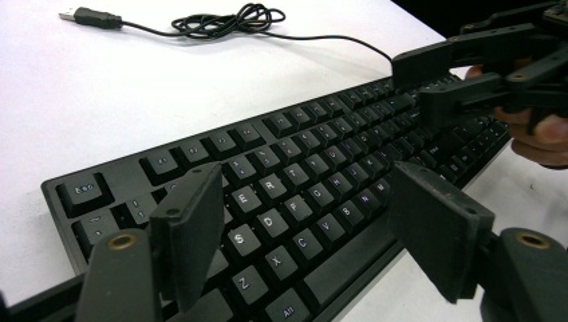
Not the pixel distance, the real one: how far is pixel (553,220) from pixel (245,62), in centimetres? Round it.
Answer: 33 cm
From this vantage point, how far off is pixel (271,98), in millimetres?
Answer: 260 mm
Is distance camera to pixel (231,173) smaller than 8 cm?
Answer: no
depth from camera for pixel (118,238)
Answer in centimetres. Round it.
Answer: 7 cm
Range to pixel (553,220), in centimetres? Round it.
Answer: 27 cm
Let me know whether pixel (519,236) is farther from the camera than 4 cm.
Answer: yes
